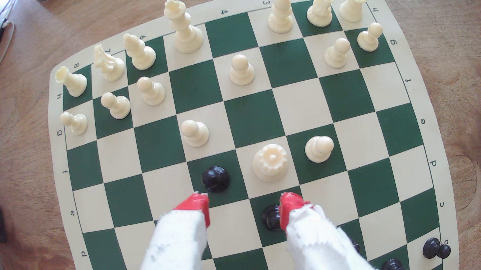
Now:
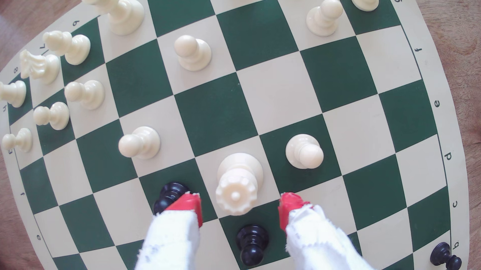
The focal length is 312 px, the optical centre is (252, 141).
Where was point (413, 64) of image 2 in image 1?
[404, 91]
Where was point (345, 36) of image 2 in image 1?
[352, 69]
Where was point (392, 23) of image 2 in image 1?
[388, 60]
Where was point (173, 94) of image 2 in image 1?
[223, 101]
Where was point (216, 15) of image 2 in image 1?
[259, 47]
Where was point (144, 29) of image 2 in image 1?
[203, 51]
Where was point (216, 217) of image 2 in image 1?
[247, 198]
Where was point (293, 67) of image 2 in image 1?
[313, 89]
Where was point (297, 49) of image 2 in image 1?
[316, 76]
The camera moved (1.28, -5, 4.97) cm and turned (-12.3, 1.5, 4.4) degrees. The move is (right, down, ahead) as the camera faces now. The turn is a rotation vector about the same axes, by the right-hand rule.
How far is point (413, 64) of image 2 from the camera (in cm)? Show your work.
In image 1: (404, 91)
Lens distortion: too large to triangulate
Depth by eye ≈ 16.8 cm
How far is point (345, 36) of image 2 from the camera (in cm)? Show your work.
In image 1: (352, 69)
Lens distortion: too large to triangulate
Depth by eye ≈ 16.7 cm
